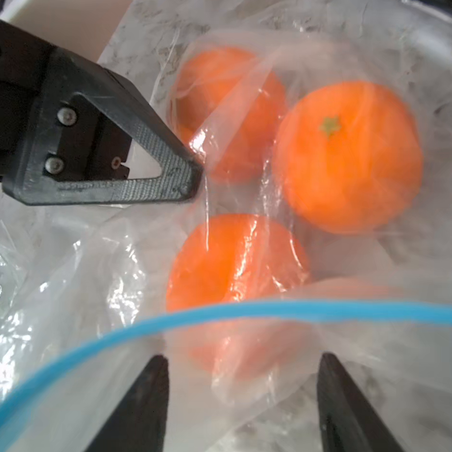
- Camera-to-blue zip strip range? Answer in a sentence.
- The blue zip strip sits 15.1 cm from the camera.
- Tell me if the orange seen at (347, 156) would slide into a 5.1 cm opening without touching the sides.
- no
- Compute the depth of the orange seen at (347, 156) in camera coordinates. Answer in a sentence.
- From the viewpoint of this photo, the orange seen at (347, 156) is 13.9 cm away.
